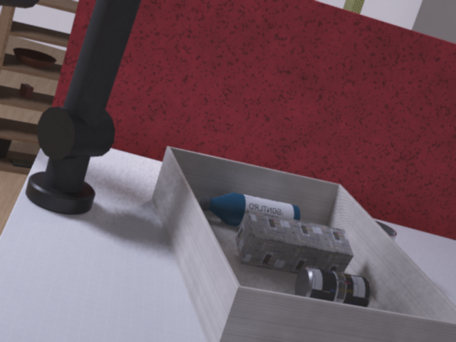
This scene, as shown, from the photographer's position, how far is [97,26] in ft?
4.803

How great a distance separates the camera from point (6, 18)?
3303 millimetres

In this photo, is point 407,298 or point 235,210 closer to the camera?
point 407,298

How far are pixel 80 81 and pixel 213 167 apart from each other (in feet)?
1.258

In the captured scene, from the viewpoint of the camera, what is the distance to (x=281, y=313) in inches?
47.95

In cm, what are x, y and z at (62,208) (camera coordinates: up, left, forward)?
(-6.8, 30.2, 154.1)

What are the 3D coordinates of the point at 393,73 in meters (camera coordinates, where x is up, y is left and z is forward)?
(0.241, -0.408, 2.083)

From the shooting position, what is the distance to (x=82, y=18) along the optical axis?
1.984m

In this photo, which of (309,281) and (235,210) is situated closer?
(309,281)

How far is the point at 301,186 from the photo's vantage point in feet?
5.998

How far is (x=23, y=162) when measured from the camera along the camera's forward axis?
11.725 ft

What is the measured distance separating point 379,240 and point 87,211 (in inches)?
22.08

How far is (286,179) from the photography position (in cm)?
181.4

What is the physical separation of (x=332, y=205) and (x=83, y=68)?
26.04 inches

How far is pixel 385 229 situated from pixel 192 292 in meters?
0.564

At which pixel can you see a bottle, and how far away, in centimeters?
(241, 203), 171.7 centimeters

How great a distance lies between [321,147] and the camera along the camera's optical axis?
213.1 centimetres
